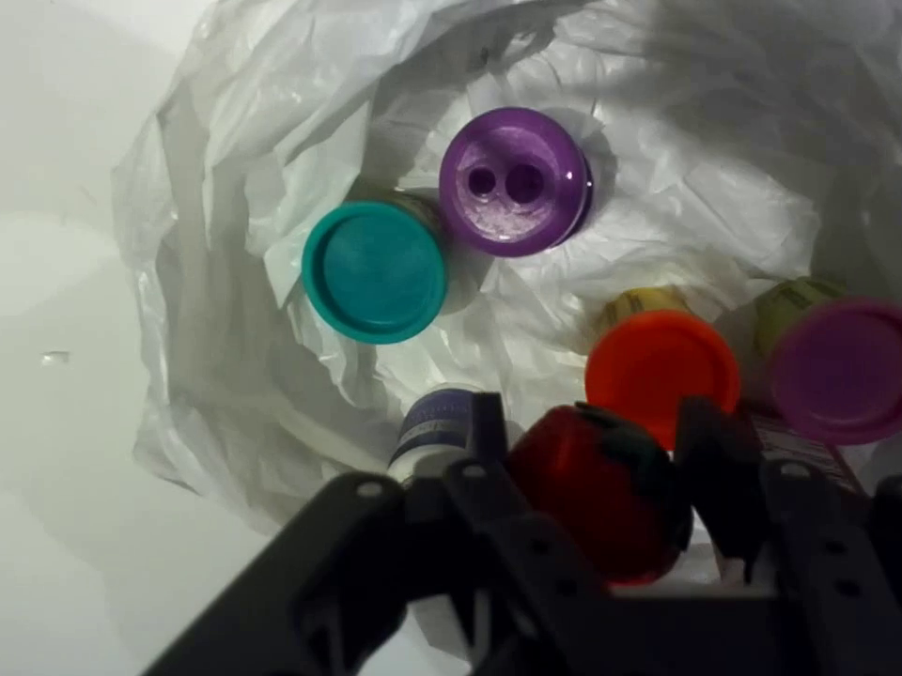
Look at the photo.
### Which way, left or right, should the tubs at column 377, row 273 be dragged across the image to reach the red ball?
right

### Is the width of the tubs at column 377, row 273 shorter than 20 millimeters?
no

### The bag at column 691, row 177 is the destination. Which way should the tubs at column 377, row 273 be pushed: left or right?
right

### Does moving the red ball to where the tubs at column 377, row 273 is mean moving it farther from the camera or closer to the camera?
farther

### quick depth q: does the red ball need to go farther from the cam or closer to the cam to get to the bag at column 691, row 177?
farther

